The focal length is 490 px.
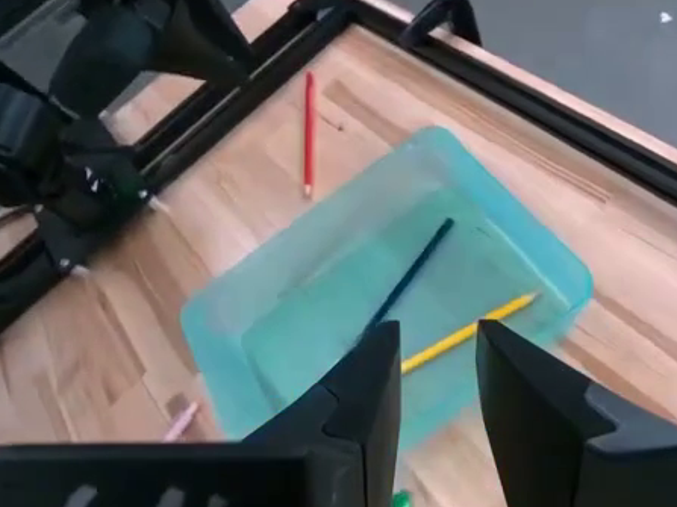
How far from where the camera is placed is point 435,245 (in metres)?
0.41

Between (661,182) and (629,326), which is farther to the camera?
(661,182)

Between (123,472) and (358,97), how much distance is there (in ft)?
1.74

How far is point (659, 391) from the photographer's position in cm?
29.7

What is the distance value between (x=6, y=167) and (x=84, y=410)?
230mm

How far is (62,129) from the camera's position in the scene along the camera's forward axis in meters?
0.51

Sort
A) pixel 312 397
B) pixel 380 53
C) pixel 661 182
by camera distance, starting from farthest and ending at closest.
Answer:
pixel 380 53
pixel 661 182
pixel 312 397

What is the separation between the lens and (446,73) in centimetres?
49.8

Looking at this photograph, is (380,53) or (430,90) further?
(380,53)

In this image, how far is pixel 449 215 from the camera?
16.64 inches

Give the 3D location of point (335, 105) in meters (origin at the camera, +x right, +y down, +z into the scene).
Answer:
(-0.001, -0.162, 0.541)

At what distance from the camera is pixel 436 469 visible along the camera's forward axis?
13.13 inches

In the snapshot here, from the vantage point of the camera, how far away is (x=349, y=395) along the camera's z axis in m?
0.07

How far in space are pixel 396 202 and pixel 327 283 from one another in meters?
0.10

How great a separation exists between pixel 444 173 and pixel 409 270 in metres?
0.10

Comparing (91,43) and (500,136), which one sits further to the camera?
(500,136)

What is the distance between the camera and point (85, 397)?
1.605ft

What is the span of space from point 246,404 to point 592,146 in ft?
1.14

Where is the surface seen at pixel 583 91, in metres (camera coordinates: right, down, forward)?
(0.758, -0.502, 1.437)

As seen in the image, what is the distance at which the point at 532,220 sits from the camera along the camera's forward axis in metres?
0.33

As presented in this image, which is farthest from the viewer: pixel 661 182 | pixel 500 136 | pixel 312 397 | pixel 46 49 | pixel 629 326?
pixel 46 49

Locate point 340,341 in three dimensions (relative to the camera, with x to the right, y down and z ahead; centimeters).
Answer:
(0.3, 7.3, 41.1)

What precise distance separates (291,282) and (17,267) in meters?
0.35
